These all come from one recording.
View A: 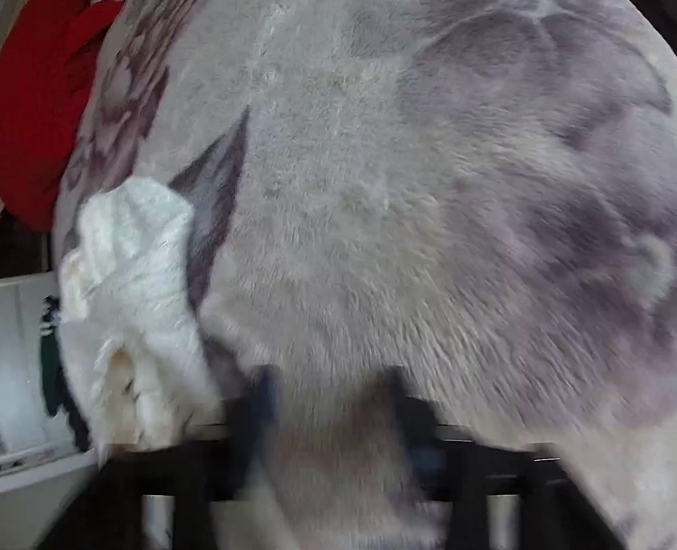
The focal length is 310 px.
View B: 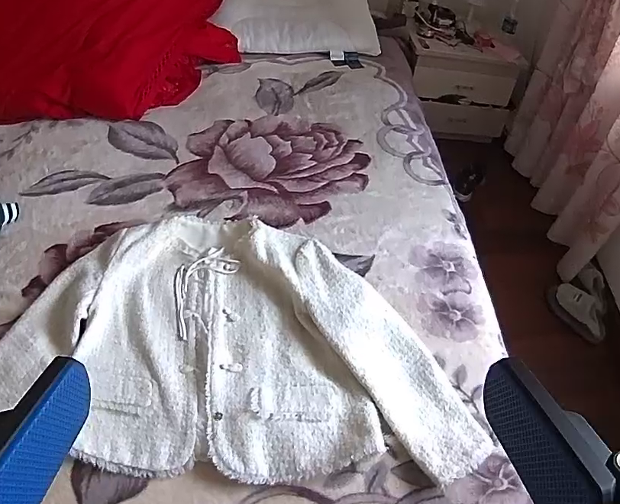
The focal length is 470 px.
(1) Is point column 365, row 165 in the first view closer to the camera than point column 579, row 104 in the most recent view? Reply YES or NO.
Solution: YES
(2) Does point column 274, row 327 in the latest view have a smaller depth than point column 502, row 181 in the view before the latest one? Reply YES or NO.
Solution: NO
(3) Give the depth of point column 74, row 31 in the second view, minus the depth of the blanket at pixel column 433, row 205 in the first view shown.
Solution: 695mm
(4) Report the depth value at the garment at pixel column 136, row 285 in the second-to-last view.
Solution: About 194mm
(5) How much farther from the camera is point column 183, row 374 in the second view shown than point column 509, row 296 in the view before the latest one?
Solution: 387mm
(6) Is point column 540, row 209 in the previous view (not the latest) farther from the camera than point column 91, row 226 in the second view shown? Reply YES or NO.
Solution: NO
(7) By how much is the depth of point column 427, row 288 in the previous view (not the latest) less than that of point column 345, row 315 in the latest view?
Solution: 428mm
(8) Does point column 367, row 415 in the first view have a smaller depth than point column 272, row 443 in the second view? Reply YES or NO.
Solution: YES
